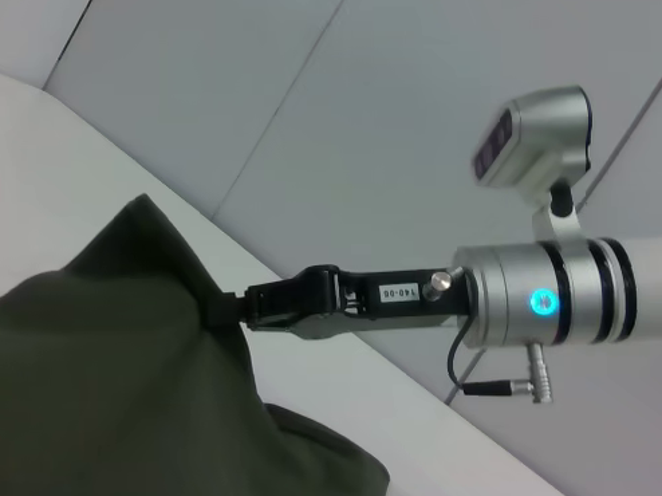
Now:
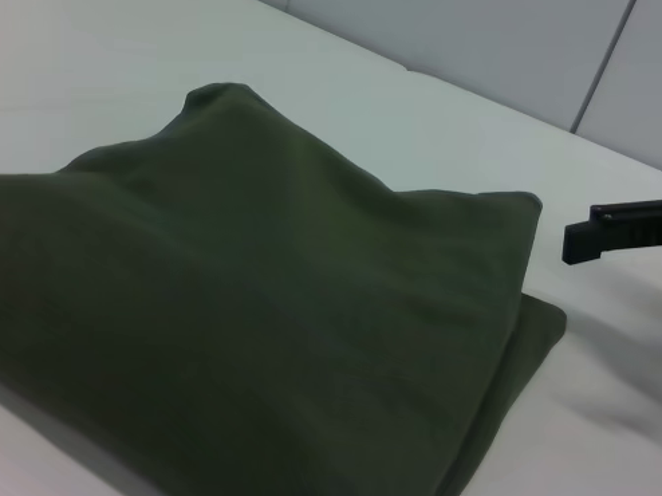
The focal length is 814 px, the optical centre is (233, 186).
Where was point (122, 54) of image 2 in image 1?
[51, 230]
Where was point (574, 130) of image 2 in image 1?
[448, 402]
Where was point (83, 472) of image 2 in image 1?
out of view
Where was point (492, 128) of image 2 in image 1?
[376, 381]
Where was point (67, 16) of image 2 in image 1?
[8, 180]
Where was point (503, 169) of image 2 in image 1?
[378, 427]
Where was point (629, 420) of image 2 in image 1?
out of view
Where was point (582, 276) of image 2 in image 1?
out of view
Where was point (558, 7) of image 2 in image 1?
hidden
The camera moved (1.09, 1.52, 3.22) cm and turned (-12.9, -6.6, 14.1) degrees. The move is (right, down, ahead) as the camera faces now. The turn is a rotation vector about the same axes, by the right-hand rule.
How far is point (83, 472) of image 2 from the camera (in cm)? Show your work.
In image 1: out of view, so can't triangulate
Depth ~ 24.7 cm
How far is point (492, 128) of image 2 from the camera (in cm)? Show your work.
In image 1: (376, 381)
Lens distortion: small
Corrected for the turn = (376, 381) rotated by (12.9, 6.6, -14.1) degrees = (492, 146)
Parallax in y = 146 - 128 = 18 px
Pixels from centre = 146 - 186 = -40 px
Depth = (focal length * move down - pixels from centre * move ahead) / parallax = (814 * 1.52 - (-40) * 3.22) / 18 = (1237.28 - (-128.8)) / 18 = 1366.08 / 18 = 75.9 cm
